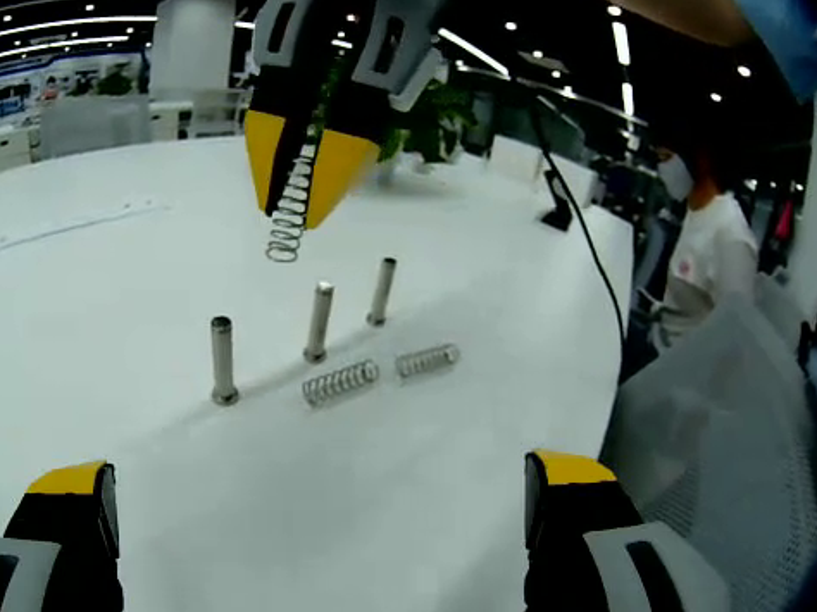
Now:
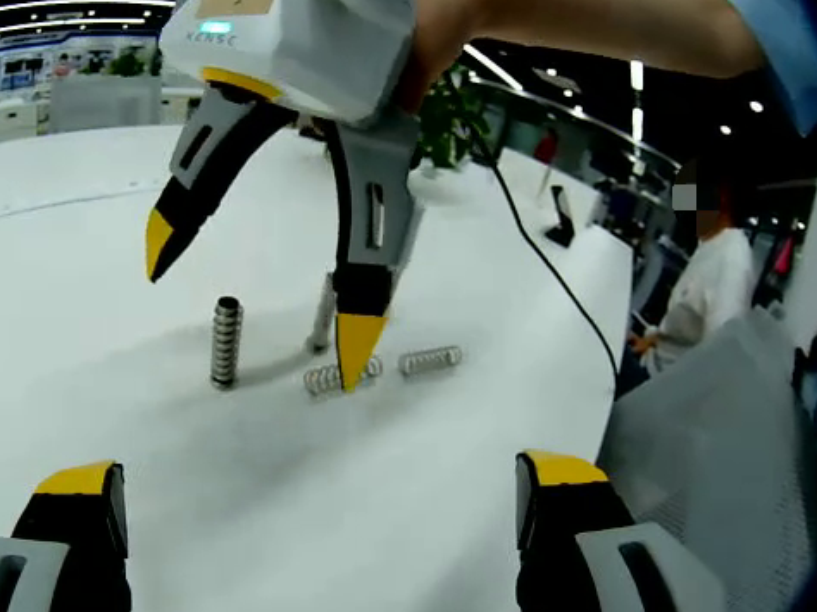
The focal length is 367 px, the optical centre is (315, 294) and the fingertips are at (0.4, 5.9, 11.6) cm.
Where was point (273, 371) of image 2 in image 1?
[272, 383]
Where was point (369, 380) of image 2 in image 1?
[366, 385]
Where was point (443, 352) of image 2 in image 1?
[440, 351]
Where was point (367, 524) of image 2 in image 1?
[372, 528]
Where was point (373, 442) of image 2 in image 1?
[375, 446]
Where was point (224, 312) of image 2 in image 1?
[219, 331]
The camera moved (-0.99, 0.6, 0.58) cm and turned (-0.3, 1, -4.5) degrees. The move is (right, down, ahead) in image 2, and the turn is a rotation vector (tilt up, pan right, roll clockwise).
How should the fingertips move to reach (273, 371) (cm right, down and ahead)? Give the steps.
Match in image 1: (272, 383)
Lens distortion: small
With the camera's turn undone = (272, 383) rotated by (0.3, -1, 4.5) degrees = (259, 377)
Disparity in x = 259 − 273 = -14 px
Pixels from centre = 259 − 315 = -56 px
Depth = (focal length × move right − pixels from centre × move ahead) ÷ disparity = (367 × (-0.99) − (-56) × 0.58) ÷ (-14) = (-363.33 − (-32.48)) ÷ (-14) = -330.85 ÷ (-14) = 23.6 cm
Right of the camera = (x − centre x) × depth ÷ focal length = (273 − 315) × 23.6 ÷ 367 = -2.7 cm
Down from the camera = (y − centre y) × depth ÷ focal length = (371 − 294) × 23.6 ÷ 367 = 5.0 cm
Offset = (right, down, depth) − fingertips = (-2.7, 5.0, 23.6) − (0.4, 5.9, 11.6) = (-3.1, -0.9, 12.0) cm
Would closing now pinch that exact spot? no
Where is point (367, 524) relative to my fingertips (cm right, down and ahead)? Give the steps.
Match in image 1: (372, 528)
Lens distortion: too large to triangulate
Estimated depth ≈ 15.4 cm
Right of the camera ≈ 2.6 cm
Down from the camera ≈ 11.4 cm
Offset = (right, down, depth) − fingertips = (2.6, 11.4, 15.4) − (0.4, 5.9, 11.6) = (2.2, 5.5, 3.8) cm
Would closing now pinch that exact spot? no
